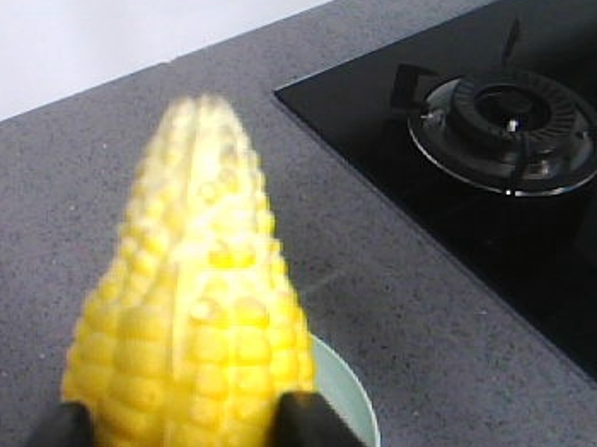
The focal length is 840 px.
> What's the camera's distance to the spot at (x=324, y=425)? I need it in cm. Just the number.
10.6
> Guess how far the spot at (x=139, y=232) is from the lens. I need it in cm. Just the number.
12.2
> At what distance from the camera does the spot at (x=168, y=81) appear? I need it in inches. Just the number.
33.1
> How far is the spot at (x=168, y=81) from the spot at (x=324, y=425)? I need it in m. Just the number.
0.765
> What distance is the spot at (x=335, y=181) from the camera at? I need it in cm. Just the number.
76.0
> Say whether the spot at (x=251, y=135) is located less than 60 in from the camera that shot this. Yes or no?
yes
